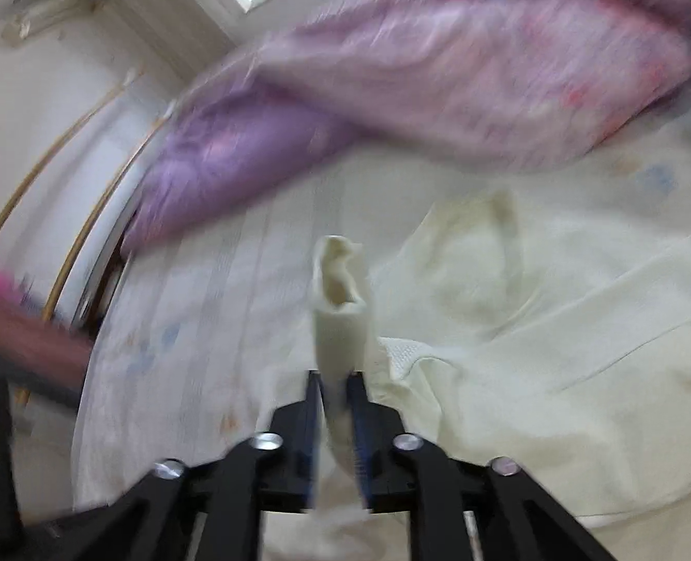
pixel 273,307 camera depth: 17.2 inches
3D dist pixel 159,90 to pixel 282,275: 104.5 inches
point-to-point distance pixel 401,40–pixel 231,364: 23.1 inches
